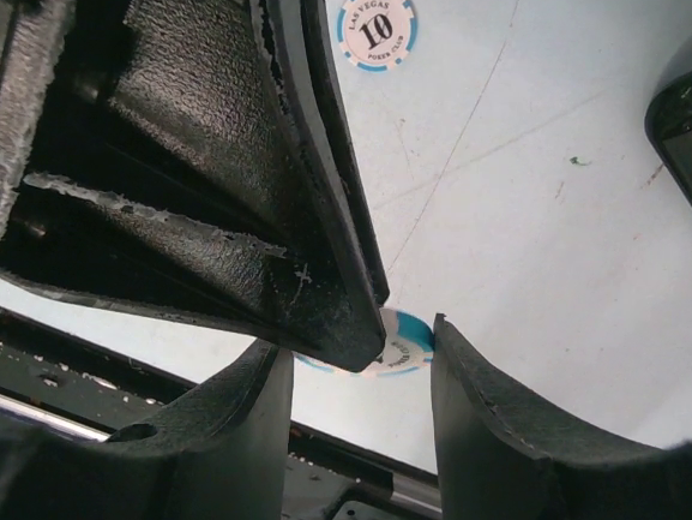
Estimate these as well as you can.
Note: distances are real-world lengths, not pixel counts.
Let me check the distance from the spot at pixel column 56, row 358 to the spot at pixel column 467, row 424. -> Estimated: 36.6 centimetres.
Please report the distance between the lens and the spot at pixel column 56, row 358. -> Its depth is about 36.8 centimetres.
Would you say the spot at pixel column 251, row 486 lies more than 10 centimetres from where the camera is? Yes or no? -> no
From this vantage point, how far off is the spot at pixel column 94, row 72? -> Roughly 8.0 centimetres.
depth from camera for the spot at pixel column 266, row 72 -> Looks like 8.3 centimetres.
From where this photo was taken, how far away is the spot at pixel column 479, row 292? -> Roughly 32.7 centimetres from the viewpoint.
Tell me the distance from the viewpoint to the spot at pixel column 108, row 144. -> Somewhere near 9.1 centimetres.
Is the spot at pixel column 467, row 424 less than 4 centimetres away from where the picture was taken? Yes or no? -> no
